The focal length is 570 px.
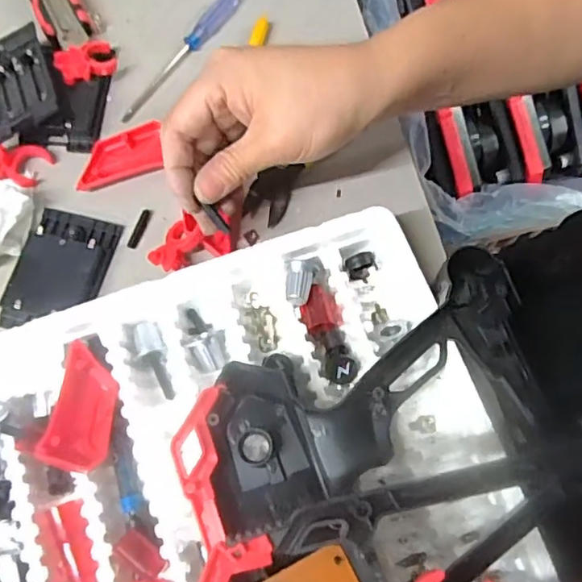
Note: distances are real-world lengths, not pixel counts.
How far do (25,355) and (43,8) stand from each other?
258 mm

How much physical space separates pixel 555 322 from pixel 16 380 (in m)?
0.332

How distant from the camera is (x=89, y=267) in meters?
0.352

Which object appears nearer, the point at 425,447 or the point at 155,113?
the point at 425,447

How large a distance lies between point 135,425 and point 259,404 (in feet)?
0.234

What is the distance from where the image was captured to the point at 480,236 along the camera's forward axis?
1.941ft

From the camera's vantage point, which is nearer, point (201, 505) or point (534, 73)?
point (201, 505)

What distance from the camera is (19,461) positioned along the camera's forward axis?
30.1 centimetres

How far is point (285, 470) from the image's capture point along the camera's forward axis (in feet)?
0.942

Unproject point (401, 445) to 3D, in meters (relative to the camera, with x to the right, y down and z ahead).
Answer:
(0.058, 0.081, 0.296)

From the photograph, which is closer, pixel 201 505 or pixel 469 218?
pixel 201 505

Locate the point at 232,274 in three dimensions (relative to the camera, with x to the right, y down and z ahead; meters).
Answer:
(-0.034, -0.009, 0.332)

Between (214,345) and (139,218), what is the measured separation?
11.0 cm

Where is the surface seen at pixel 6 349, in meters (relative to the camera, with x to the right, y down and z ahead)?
(-0.157, 0.033, 0.317)

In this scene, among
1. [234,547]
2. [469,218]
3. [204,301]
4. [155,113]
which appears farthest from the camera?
[469,218]

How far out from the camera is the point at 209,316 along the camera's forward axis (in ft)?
1.125

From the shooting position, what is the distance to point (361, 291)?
0.346 meters

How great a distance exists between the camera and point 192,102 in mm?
293

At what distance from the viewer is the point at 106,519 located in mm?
294

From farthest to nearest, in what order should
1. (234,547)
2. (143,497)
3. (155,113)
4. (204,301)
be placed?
(155,113) → (204,301) → (143,497) → (234,547)

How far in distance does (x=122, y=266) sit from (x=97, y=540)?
16.3 centimetres

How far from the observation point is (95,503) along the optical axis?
0.295m

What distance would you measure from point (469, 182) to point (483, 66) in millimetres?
317
